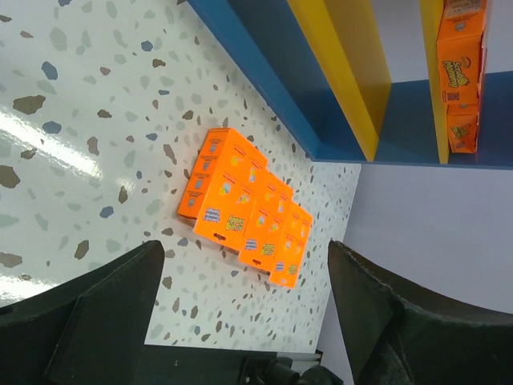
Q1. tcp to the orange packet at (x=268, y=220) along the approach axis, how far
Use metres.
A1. 0.236 m.

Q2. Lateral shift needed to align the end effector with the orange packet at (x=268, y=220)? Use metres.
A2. 0.021 m right.

